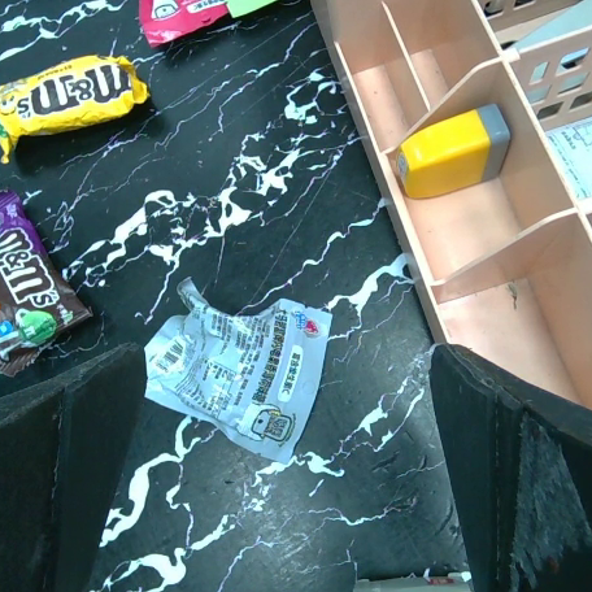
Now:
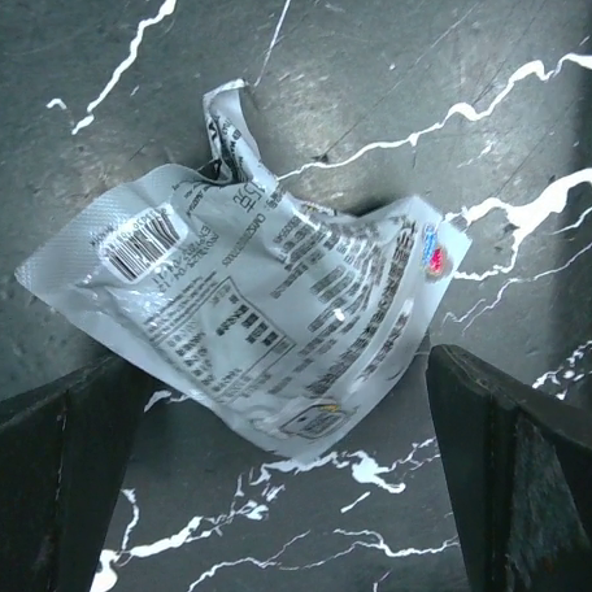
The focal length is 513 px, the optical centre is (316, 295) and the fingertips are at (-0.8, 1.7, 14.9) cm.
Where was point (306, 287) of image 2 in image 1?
[233, 345]
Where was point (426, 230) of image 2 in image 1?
[295, 312]
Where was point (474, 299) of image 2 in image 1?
[346, 347]
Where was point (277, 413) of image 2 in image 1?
[243, 417]
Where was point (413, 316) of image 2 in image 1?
[305, 355]
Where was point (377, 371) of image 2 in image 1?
[294, 387]
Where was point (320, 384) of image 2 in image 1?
[258, 395]
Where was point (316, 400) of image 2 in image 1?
[262, 406]
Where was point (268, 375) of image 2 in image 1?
[230, 394]
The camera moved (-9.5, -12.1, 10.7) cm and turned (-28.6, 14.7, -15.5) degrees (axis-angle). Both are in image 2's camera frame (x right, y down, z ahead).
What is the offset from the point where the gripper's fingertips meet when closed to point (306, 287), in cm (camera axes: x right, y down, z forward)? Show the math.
Match in image 1: (233, 345)
Lens distortion: small
Corrected for the turn = (233, 345) rotated by (28.6, -14.7, 15.5) degrees = (98, 20)
Shift in y = 20 - 287 = -267 px
Pixels from centre = 20 - 295 = -275 px
Depth = (focal length × move down - pixels from centre × move ahead) / shift = (513 × (-12.1) - (-275) × 10.7) / (-267) = (-6207.3 - (-2942.5)) / (-267) = -3264.8 / (-267) = 12.2 cm
Right of the camera = (x - centre x) × depth / focal length = (306 - 316) × 12.2 / 513 = -0.2 cm
Down from the camera = (y - centre y) × depth / focal length = (287 - 295) × 12.2 / 513 = -0.2 cm
From the fingertips = (right, down, depth) - fingertips = (-0.2, -0.2, 12.2) - (-0.8, 1.7, 14.9) = (0.6, -1.9, -2.7) cm
Between the fingers? no
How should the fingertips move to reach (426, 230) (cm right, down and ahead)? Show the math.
Match in image 1: (295, 312)
Lens distortion: small
Corrected for the turn = (295, 312) rotated by (28.6, -14.7, 15.5) degrees = (181, 5)
Shift in x = 181 - 426 = -245 px
Pixels from centre = 181 - 316 = -135 px
Depth = (focal length × move right - pixels from centre × move ahead) / shift = (513 × (-9.5) - (-135) × 10.7) / (-245) = (-4873.5 - (-1444.5)) / (-245) = -3429 / (-245) = 14.0 cm
Right of the camera = (x - centre x) × depth / focal length = (426 - 316) × 14.0 / 513 = 3.0 cm
Down from the camera = (y - centre y) × depth / focal length = (230 - 295) × 14.0 / 513 = -1.8 cm
From the fingertips = (right, down, depth) - fingertips = (3.0, -1.8, 14.0) - (-0.8, 1.7, 14.9) = (3.8, -3.5, -0.9) cm
Between the fingers? no
